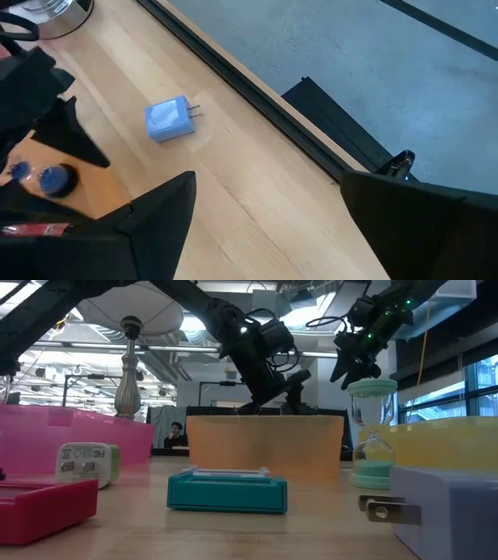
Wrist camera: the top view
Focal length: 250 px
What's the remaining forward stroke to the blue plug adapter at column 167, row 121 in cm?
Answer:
21.4 centimetres
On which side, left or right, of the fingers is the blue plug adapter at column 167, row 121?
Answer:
Left
